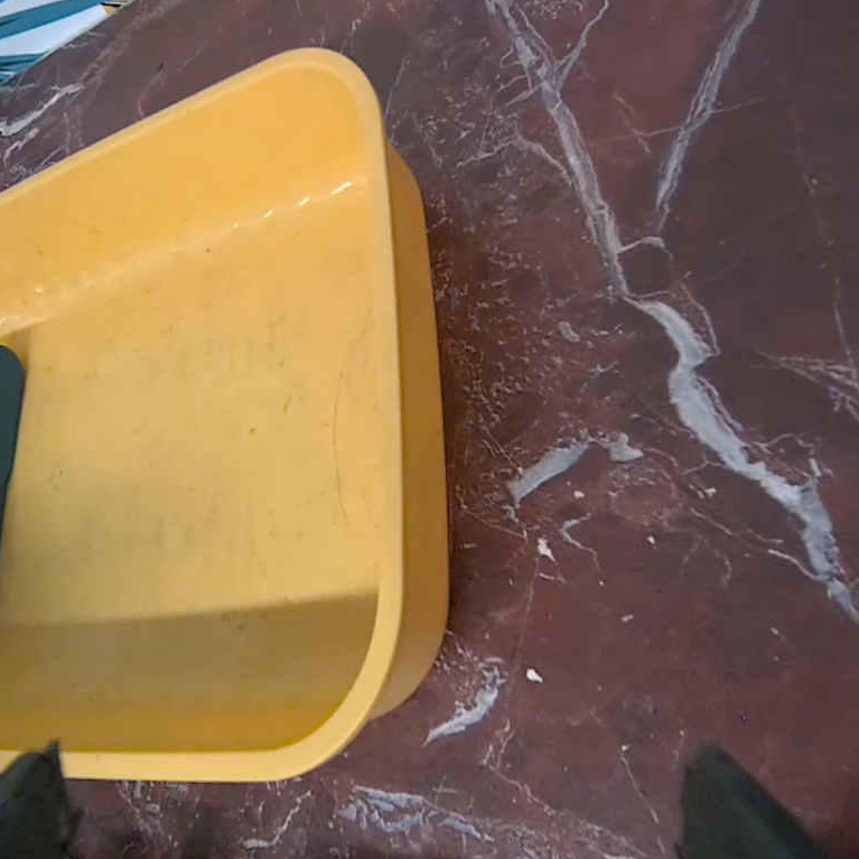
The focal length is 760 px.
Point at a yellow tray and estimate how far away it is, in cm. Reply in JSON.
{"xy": [199, 273], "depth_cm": 40.0}
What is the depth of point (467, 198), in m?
0.331
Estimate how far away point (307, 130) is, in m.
0.337
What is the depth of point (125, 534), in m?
0.376
